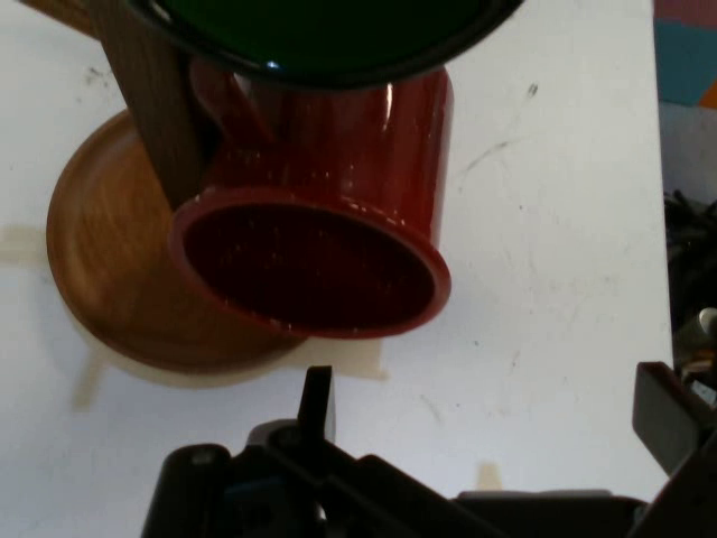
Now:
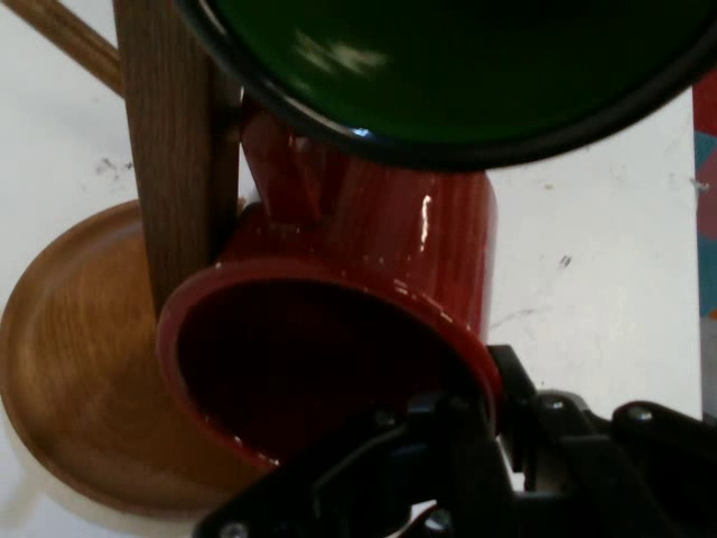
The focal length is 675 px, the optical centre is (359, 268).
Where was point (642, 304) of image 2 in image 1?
[606, 120]
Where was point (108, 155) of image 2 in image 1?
[92, 64]
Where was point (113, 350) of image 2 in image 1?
[145, 245]
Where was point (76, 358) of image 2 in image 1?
[116, 257]
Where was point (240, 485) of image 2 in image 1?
[274, 337]
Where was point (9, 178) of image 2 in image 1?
[11, 105]
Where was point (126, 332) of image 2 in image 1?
[151, 228]
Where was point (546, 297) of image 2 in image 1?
[517, 130]
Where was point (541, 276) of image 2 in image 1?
[511, 110]
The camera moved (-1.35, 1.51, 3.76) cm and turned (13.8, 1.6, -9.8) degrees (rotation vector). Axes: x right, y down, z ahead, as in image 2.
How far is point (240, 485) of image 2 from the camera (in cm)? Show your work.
Match in image 1: (274, 337)
Lens distortion: small
With the camera's turn undone = (274, 337) rotated by (-13.8, -1.6, 9.8) degrees = (224, 490)
Parallax in x = 224 - 240 = -16 px
Pixels from centre = 224 - 359 = -135 px
Depth = (focal length × move right - pixels from centre × move ahead) / parallax = (675 × (-1.35) - (-135) × 3.76) / (-16) = (-911.25 - (-507.6)) / (-16) = -403.65 / (-16) = 25.2 cm
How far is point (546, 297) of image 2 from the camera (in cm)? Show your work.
Match in image 1: (517, 130)
Lens distortion: small
With the camera's turn undone = (517, 130) rotated by (-13.8, -1.6, 9.8) degrees = (502, 321)
Parallax in x = 502 - 546 = -44 px
Pixels from centre = 502 - 359 = 143 px
Depth = (focal length × move right - pixels from centre × move ahead) / parallax = (675 × (-1.35) - 143 × 3.76) / (-44) = (-911.25 - 537.68) / (-44) = -1448.93 / (-44) = 32.9 cm
